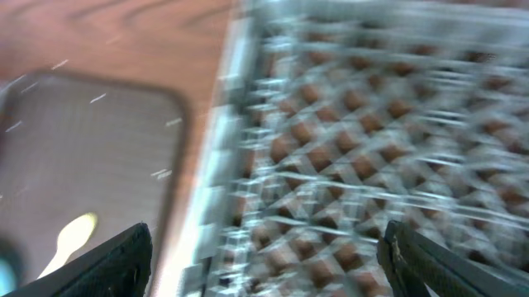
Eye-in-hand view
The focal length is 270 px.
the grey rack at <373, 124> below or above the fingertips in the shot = above
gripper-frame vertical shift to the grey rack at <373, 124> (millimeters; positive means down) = 40
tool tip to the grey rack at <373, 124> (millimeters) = 279
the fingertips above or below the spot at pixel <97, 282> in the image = above
